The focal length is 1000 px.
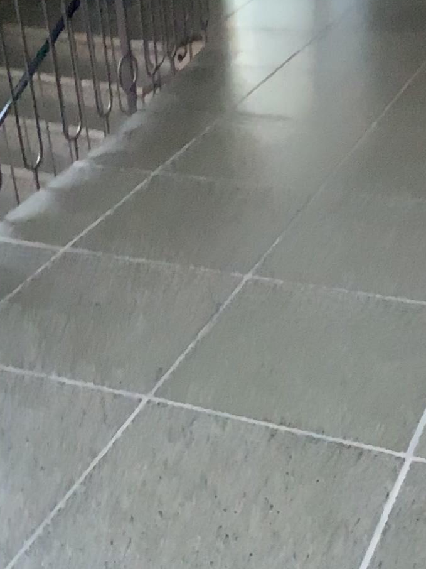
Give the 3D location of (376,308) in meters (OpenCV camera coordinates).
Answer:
(0.47, 0.07, 2.88)

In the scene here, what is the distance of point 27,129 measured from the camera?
4.46 metres

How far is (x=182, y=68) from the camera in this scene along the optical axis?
484cm

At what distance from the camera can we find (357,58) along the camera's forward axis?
480cm

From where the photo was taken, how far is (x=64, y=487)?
2316 millimetres

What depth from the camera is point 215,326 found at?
9.36 ft

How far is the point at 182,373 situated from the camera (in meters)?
2.67

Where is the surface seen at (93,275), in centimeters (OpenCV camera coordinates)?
(-38, -3, 318)

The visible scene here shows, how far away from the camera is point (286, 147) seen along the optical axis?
3.96 metres

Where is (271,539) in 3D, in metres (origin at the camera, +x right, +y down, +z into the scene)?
(0.12, 0.53, 2.12)

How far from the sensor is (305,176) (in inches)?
146

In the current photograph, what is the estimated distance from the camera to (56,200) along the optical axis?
12.2ft
